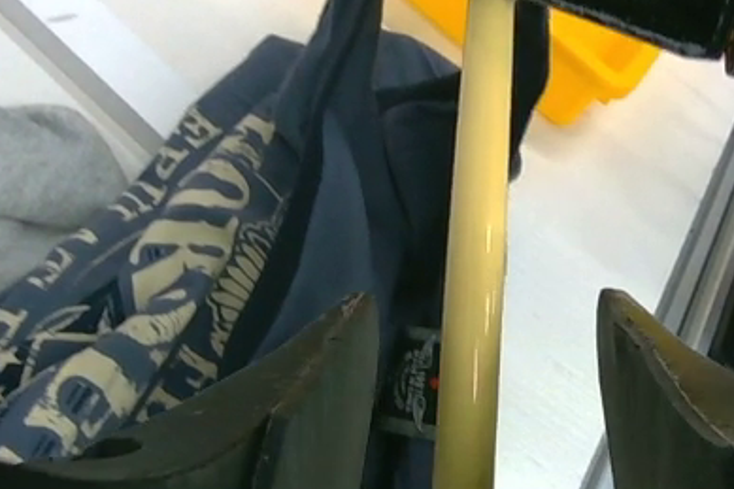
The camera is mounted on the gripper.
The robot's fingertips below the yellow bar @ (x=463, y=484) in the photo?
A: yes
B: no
B
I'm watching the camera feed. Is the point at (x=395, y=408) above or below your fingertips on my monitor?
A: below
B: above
A
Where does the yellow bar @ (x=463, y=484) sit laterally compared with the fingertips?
4 mm to the left
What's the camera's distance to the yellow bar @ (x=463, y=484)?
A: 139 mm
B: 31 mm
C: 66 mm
A
